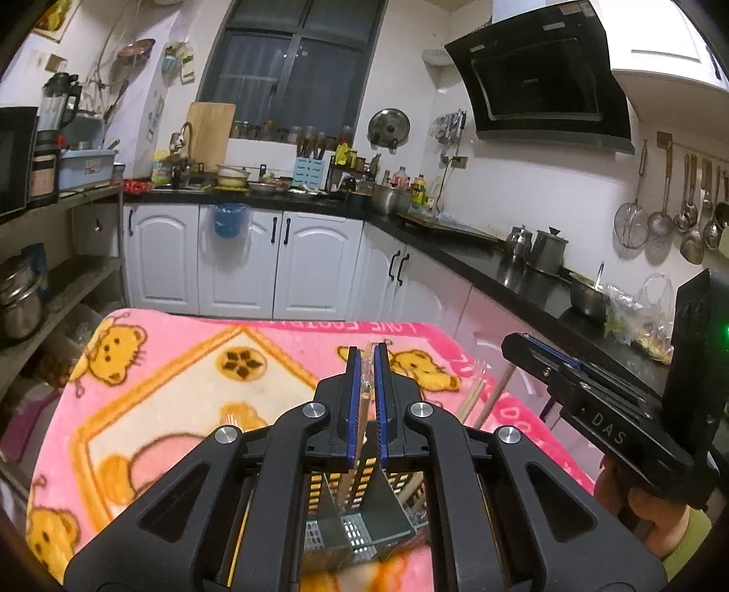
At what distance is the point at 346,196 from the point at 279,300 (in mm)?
723

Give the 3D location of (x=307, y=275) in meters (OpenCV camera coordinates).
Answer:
(-0.290, -0.074, 1.425)

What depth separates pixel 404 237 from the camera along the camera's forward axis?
3.356ft

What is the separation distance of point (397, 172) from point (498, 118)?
0.682 m

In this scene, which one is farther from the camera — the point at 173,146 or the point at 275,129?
the point at 275,129

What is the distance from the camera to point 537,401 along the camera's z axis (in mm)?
473

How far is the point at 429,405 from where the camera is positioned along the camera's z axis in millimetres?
78

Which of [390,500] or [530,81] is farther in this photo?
[530,81]

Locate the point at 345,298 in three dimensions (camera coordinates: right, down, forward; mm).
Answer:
(-106, 46, 1553)

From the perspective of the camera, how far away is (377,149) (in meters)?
1.779

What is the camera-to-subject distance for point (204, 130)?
1329mm

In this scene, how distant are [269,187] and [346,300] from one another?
2.488 ft

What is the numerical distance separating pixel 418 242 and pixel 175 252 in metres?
1.116

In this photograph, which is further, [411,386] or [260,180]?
[260,180]

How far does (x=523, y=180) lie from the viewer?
110.7 centimetres

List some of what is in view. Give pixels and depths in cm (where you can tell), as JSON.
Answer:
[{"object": "thin wooden chopstick", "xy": [364, 410]}, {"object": "pink teddy-bear blanket", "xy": [191, 391], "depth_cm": 34.1}, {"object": "perforated metal utensil holder", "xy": [359, 523], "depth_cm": 22.4}]

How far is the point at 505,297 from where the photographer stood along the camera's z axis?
57.4cm

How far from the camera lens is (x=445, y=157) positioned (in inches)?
64.80
